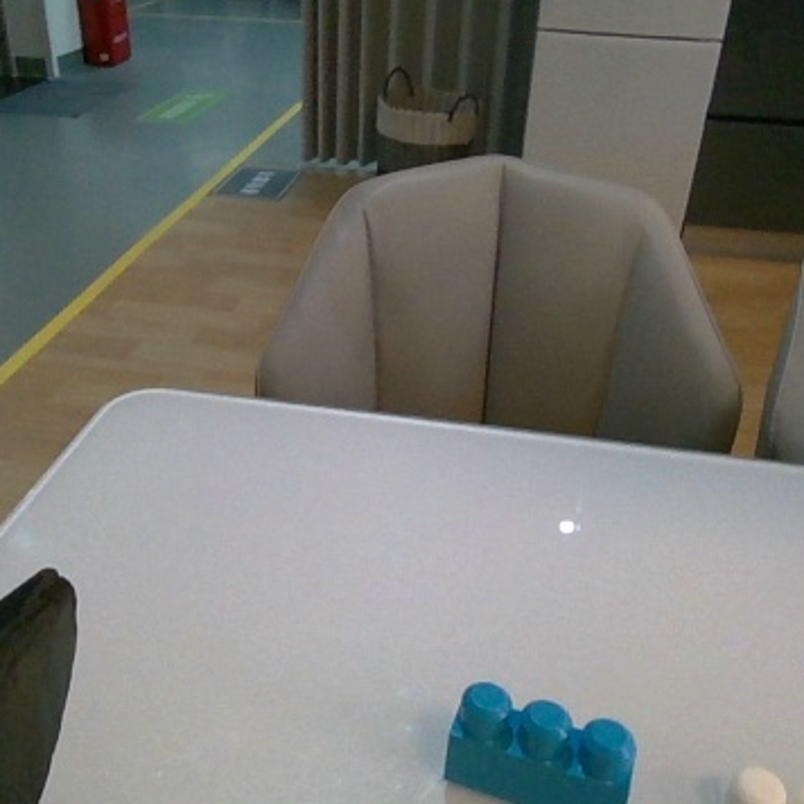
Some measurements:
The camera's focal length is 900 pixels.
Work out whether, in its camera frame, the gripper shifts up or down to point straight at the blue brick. down
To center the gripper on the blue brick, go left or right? right
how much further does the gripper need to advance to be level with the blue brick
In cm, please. ~22.3 centimetres
